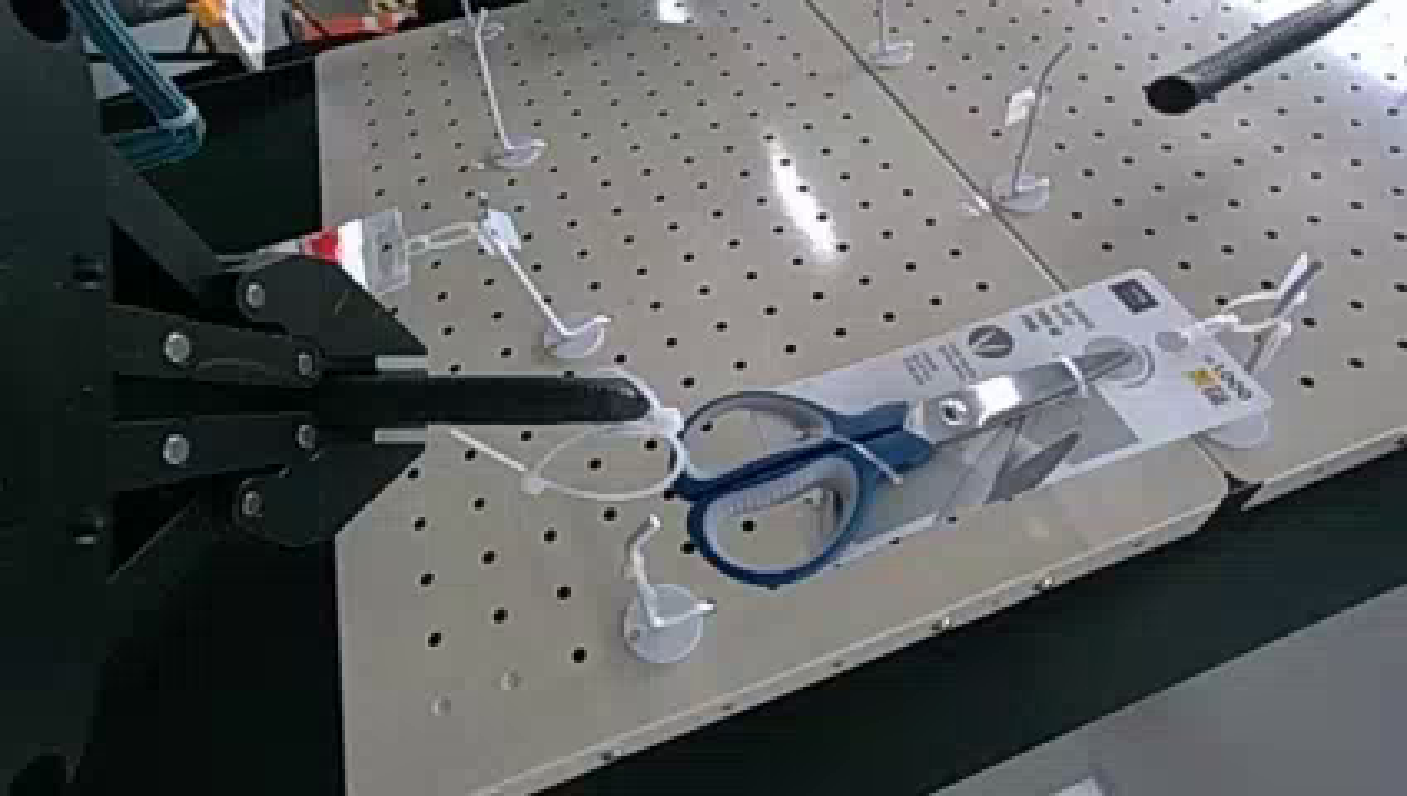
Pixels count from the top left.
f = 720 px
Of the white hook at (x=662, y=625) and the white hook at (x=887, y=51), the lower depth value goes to the white hook at (x=662, y=625).
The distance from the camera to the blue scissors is 24.3 cm.
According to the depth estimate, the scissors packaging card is 25.6 cm from the camera.
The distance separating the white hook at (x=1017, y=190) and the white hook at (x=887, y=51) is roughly 17.3 cm.
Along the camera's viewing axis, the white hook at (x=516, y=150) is 49.5 cm out.
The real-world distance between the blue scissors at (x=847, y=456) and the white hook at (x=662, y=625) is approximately 11.5 cm.
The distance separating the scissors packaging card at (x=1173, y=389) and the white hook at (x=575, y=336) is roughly 28.0 cm.
